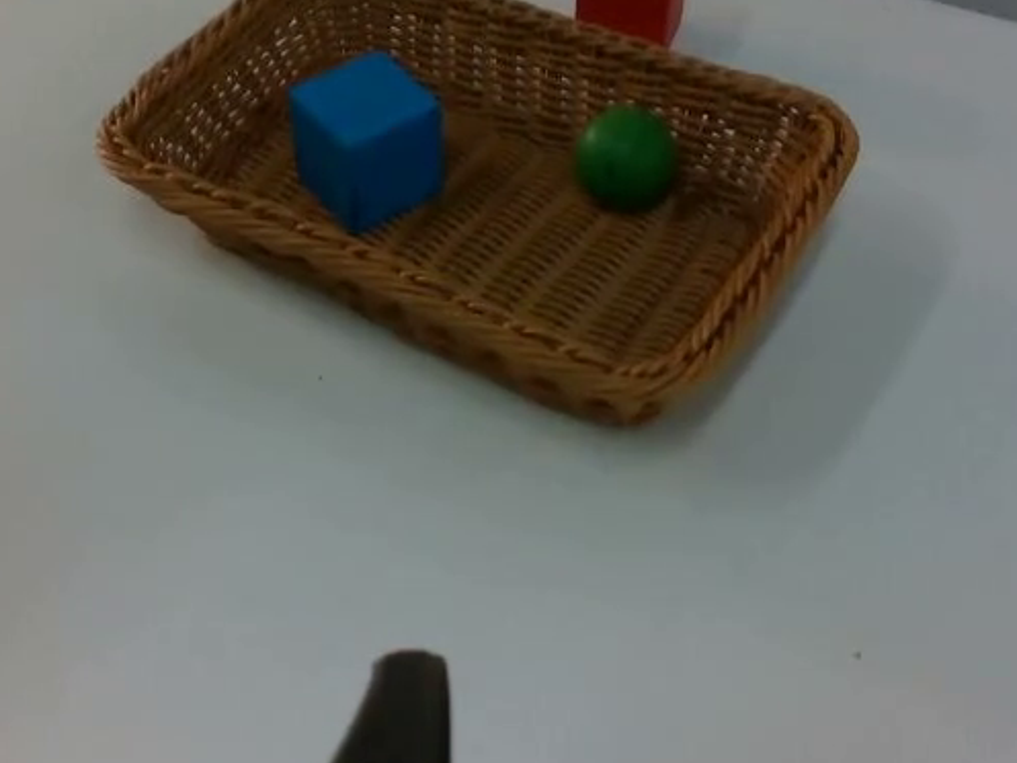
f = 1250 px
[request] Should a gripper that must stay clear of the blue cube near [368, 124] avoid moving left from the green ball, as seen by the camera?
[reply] yes
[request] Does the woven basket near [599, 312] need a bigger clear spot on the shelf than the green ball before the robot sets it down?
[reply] yes
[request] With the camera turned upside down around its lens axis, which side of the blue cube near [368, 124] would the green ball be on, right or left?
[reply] left
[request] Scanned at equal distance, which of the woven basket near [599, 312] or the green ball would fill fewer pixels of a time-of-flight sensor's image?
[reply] the green ball
